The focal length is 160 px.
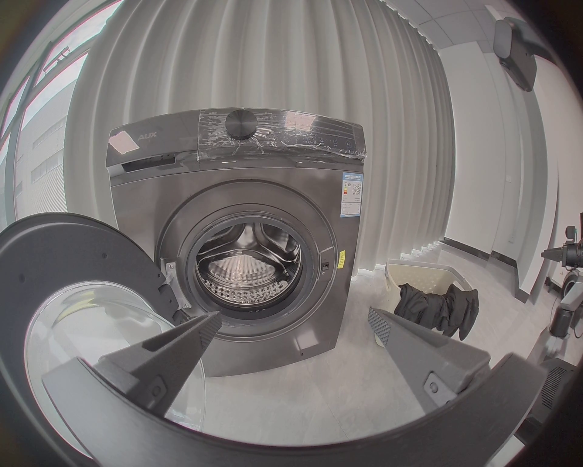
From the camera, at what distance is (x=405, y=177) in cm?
106.3

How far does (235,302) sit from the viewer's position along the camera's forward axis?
464 mm

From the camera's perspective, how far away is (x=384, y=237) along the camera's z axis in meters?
1.156

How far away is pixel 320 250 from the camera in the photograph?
402 mm

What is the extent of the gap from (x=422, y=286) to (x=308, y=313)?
25.28 inches

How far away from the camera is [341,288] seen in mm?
461

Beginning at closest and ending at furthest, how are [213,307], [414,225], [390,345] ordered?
[390,345] < [213,307] < [414,225]

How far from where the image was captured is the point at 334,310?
1.596ft

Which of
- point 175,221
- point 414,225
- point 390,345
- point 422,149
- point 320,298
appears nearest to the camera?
point 390,345

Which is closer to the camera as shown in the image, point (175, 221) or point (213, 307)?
point (175, 221)

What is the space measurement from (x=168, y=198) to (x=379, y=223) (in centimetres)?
117.5

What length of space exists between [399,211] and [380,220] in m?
0.317

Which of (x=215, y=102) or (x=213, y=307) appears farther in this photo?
(x=215, y=102)

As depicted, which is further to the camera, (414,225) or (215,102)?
(414,225)

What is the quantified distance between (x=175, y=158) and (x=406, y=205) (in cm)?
149.2

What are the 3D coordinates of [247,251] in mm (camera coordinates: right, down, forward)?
(-179, 76, 643)

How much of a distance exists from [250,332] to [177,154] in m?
0.489

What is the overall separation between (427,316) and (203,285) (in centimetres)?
72.9

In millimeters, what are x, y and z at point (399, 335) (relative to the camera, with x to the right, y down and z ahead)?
(56, 53, 63)

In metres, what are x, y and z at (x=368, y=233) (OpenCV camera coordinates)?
(0.561, -0.004, 1.078)

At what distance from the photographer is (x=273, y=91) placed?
599mm

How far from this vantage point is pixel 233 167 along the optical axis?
27.4cm

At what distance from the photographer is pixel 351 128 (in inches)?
12.59
